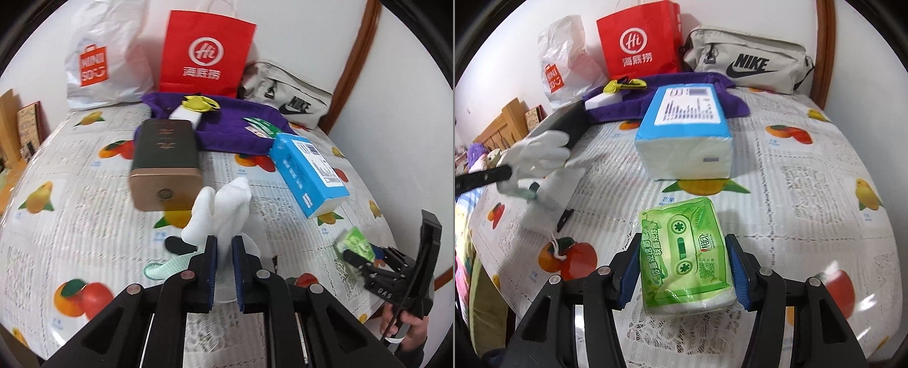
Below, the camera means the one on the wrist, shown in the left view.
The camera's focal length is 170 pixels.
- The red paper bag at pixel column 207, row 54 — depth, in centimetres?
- 33.3 cm.
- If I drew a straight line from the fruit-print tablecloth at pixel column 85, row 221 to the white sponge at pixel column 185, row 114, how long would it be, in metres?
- 0.245 m.
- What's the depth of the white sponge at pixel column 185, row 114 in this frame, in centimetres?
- 29.4 cm.
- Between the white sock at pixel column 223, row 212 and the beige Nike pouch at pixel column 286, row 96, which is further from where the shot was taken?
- The beige Nike pouch.
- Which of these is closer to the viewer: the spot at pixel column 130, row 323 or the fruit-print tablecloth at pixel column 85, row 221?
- The spot at pixel column 130, row 323.
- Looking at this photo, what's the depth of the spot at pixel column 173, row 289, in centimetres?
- 6.5 cm.
